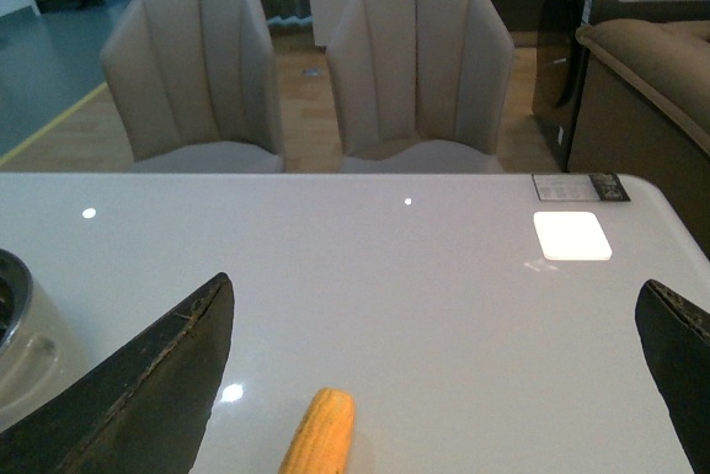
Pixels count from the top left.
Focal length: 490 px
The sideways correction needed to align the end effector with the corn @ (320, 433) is 66 millimeters to the left.
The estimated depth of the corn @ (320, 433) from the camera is 379 millimeters.
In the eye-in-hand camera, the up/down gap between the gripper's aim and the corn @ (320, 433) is 289 millimeters down.
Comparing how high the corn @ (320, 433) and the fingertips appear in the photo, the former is lower.
